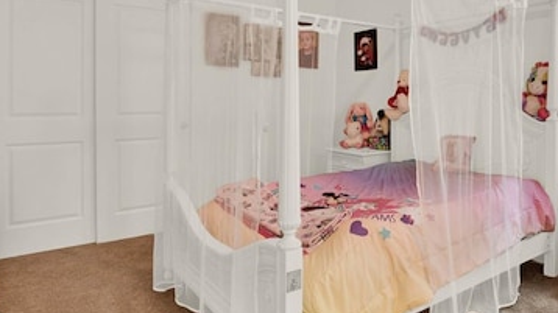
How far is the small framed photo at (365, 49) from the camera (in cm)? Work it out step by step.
Edge pixels: (365, 29), (366, 71)
True span ≈ 39.2 cm
Span in the image = √((366 − 365)² + (71 − 29)²) = 42 px
Focal length ≈ 440 px
Distance = focal length × true span ÷ span in the image = 440 × 39.2 ÷ 42 = 410.7 cm
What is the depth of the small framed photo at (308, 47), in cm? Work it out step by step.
Edge pixels: (308, 30), (308, 68)
True span ≈ 31.3 cm
Span in the image = 68 − 30 = 38 px
Distance = focal length × true span ÷ span in the image = 440 × 31.3 ÷ 38 = 362.4 cm
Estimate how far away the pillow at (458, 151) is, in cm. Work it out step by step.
Edge pixels: (458, 134), (458, 172)
True span ≈ 18.2 cm
Span in the image = 172 − 134 = 38 px
Distance = focal length × true span ÷ span in the image = 440 × 18.2 ÷ 38 = 210.7 cm
